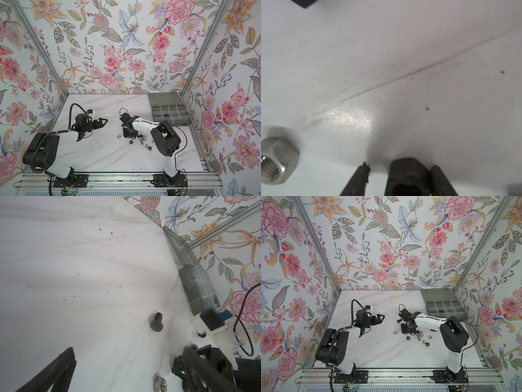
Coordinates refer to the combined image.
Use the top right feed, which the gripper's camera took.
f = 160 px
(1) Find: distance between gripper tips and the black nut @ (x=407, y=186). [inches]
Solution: 0.3 in.
